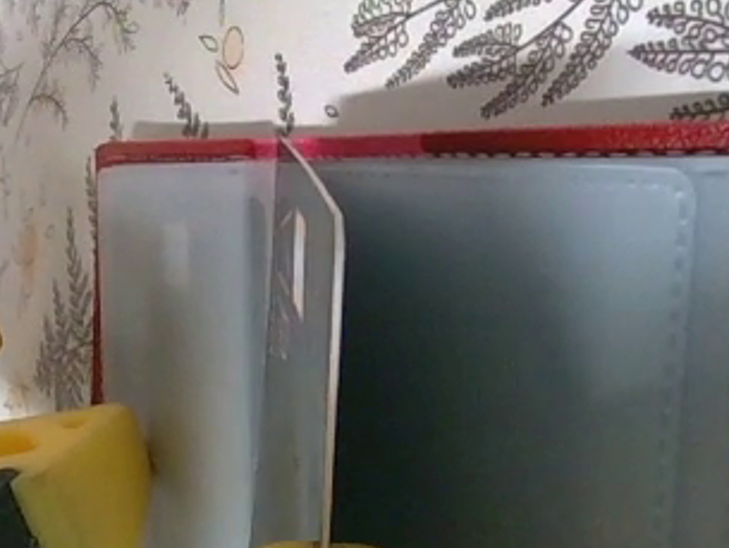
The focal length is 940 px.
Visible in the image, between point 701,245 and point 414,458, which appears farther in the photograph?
point 414,458

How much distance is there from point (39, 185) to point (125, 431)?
0.116 metres

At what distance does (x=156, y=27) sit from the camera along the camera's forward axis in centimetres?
18.4

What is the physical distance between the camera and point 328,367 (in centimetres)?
8.9

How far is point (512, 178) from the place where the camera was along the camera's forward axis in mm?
92

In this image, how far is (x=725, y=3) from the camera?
8.2cm

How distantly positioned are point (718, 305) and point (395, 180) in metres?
0.042

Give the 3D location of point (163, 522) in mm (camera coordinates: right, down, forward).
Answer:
(-35, 43, 163)

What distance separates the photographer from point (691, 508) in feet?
0.254

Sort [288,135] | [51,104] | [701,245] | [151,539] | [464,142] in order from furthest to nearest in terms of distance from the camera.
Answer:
[51,104] > [151,539] > [288,135] > [464,142] > [701,245]

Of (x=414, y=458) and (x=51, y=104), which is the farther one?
(x=51, y=104)

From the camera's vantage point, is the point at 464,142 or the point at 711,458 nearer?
the point at 711,458

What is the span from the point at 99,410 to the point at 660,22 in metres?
0.112

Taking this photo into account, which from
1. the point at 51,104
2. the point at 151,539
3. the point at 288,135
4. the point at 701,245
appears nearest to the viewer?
the point at 701,245

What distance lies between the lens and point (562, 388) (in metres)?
0.088

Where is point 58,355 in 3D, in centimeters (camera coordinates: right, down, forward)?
(-7.8, 2.1, 23.5)

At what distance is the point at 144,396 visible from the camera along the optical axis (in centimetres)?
16.8

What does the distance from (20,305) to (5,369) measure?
0.025 meters

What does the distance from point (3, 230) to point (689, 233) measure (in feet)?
0.807

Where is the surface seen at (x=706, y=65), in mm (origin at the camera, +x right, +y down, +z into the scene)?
(30, -18, 84)

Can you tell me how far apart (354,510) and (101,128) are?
0.415 feet

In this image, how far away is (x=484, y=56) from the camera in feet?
0.350

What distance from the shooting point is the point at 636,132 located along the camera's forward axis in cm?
8.3
